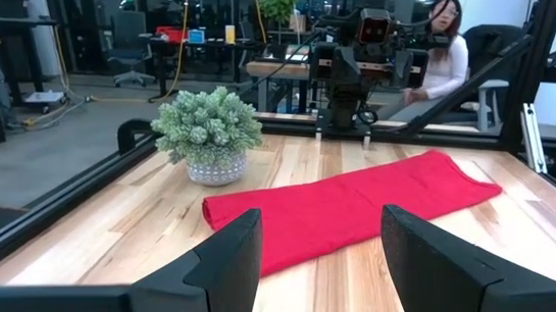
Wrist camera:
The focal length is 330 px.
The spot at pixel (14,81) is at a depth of 12 feet.
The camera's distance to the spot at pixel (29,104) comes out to 12 feet.
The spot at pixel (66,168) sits 8 feet from the camera.
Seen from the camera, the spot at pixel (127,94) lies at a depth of 14 feet.
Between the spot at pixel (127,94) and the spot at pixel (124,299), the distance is 16 feet.
